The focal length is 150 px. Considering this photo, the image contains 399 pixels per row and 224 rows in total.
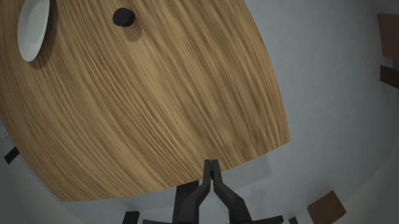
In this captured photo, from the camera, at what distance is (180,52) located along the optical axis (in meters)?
0.19

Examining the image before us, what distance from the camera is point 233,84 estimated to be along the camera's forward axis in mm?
211

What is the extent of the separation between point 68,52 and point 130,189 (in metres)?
0.35

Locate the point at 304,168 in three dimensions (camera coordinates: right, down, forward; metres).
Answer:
(1.099, 0.590, 1.193)

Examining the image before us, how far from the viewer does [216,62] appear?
19.7cm

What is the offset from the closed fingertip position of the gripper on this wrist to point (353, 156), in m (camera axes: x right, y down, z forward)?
(2.194, 0.588, 1.076)

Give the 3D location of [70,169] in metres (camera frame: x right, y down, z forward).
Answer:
(-0.407, 0.179, 0.313)

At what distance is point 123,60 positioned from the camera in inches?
7.62

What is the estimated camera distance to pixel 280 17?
26.02 inches

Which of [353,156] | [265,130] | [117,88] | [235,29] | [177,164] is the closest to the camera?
[235,29]

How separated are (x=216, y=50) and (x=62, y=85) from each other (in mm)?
305

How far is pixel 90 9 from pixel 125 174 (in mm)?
352

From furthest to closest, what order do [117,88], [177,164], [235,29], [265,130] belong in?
[177,164]
[265,130]
[117,88]
[235,29]

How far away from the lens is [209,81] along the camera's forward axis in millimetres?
209

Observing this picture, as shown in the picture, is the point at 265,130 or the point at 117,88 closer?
the point at 117,88

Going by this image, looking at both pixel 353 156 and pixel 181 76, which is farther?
pixel 353 156

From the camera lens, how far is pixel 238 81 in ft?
0.68

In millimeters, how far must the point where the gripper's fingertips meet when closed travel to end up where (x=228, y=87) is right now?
119

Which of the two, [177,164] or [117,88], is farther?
[177,164]

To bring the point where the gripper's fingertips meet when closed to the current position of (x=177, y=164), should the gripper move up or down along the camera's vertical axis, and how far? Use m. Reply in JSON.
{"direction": "down", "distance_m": 0.053}

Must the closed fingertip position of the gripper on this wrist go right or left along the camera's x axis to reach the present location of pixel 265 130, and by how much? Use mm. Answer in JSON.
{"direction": "right", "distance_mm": 106}

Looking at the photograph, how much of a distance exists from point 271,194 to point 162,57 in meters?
1.76

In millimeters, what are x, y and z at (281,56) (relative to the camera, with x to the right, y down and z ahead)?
(502, -338, 765)

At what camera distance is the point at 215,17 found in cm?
17.0

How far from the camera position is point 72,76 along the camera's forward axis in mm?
199

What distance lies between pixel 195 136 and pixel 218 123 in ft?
0.15

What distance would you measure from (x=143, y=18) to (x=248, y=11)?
14.8cm
